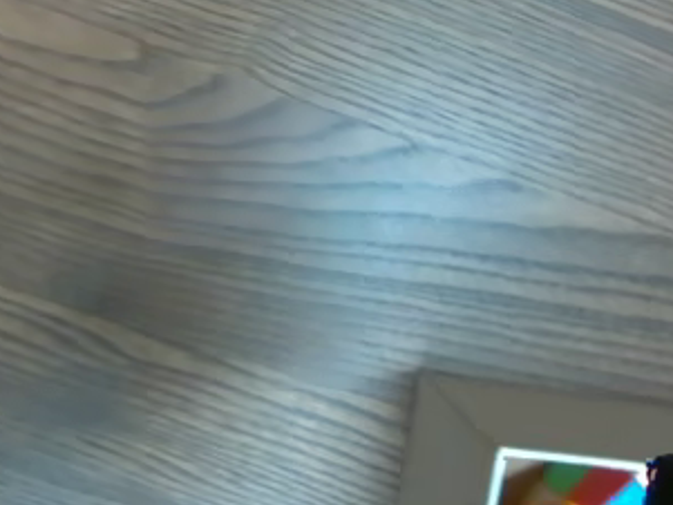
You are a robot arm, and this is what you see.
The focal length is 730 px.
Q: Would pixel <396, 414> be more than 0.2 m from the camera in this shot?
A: yes
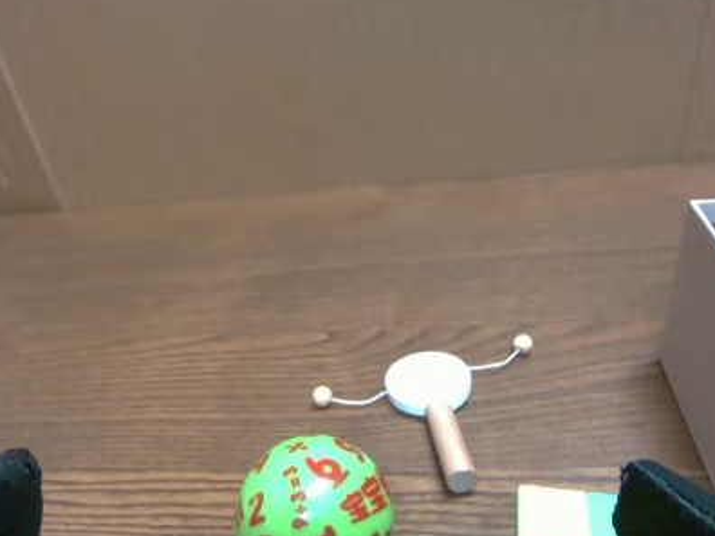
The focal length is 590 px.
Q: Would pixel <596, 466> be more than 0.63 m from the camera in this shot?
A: no
